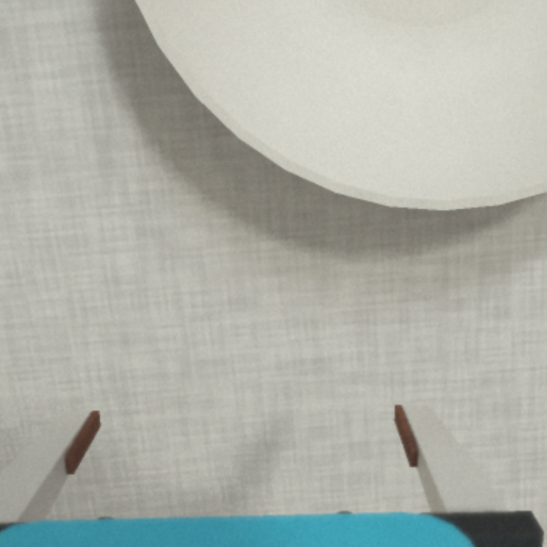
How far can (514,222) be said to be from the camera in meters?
0.232

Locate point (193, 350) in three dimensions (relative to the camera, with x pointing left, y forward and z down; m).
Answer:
(0.030, 0.248, 0.029)

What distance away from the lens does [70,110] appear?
0.225 metres

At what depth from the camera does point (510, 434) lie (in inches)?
10.04

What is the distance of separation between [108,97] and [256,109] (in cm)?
6.2

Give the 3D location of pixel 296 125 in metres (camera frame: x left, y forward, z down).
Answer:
(-0.007, 0.198, -0.046)

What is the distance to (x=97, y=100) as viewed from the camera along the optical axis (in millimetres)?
224

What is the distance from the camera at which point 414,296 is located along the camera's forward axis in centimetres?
24.0

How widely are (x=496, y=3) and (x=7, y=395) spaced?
0.229 metres

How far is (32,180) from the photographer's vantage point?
23.2cm

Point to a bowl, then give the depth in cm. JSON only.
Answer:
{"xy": [425, 9], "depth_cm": 20.9}

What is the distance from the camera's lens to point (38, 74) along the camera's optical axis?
0.729 feet

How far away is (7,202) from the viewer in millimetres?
234
